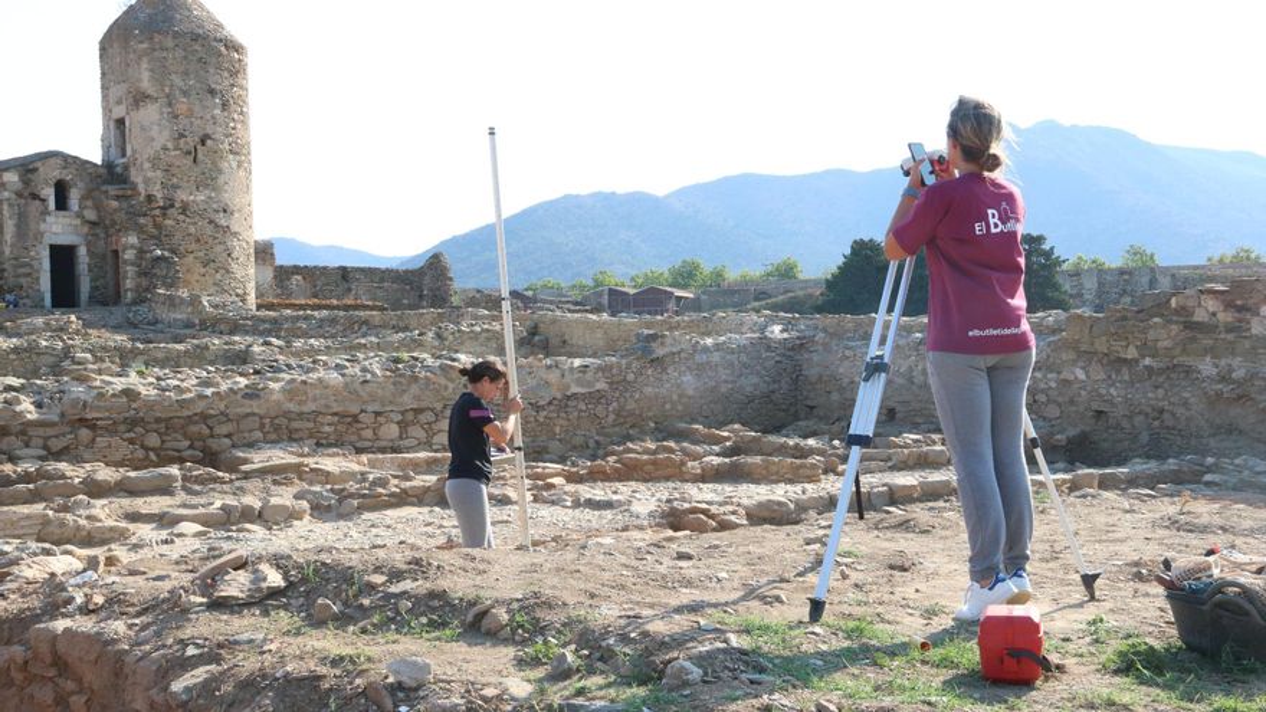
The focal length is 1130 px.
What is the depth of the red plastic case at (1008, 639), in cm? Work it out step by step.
Edges: (1013, 604), (1013, 684)
True span ≈ 27.5 cm
Apparent span = 684 − 604 = 80 px
Distance from the camera = focal length × true span ÷ apparent span = 1130 × 27.5 ÷ 80 = 388.4 cm
